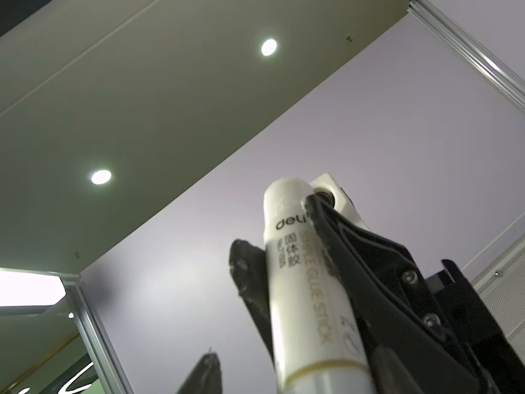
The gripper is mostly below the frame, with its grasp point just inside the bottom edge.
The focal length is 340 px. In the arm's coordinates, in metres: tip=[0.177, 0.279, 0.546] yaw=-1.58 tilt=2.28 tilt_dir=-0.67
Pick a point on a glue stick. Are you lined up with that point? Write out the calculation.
Glue stick: at (312, 326)
Going straight down, the gripper lands at: (295, 368)
Offset right in the picture ≈ 0.009 m
Offset up in the picture ≈ -0.013 m, after correcting for the viewing angle (in raw pixels, the point is above the landing spot)
Picture right, in the arm's axes = (cos(yaw), sin(yaw)) = (cos(-1.58), sin(-1.58)) = (-0.009, -1.000)
Picture up, in the arm's axes = (-sin(yaw), cos(yaw)) = (1.000, -0.009)
Move = offset right * picture right + offset up * picture up = 0.009 * (-0.009, -1.000) + (-0.013) * (1.000, -0.009) = (-0.013, -0.009) m
Goal = tip + move = (0.177, 0.279) + (-0.013, -0.009) = (0.164, 0.270) m
Distance to move = sqrt((-0.013)^2 + (-0.009)^2) = 0.016 m
Lined up (within 0.02 m)? 0.016 < 0.02, so yes
